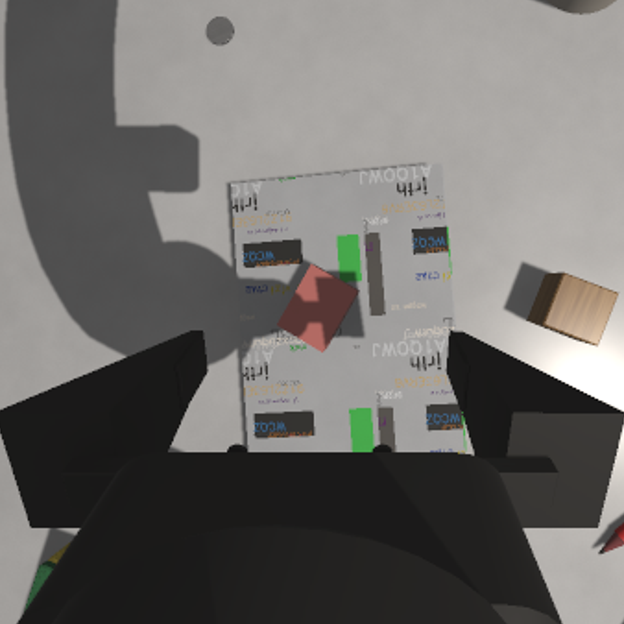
Before approaching the coin at (220,30), the arm must first move 0.081 m left and 0.142 m up.
Before approaching point (394,239), the arm must first move 0.035 m right and 0.016 m up.
Before approaching point (8,516), the arm must first move 0.231 m left and 0.176 m down.
The cube at (573,307) lies roughly 0.154 m from the fingertips.
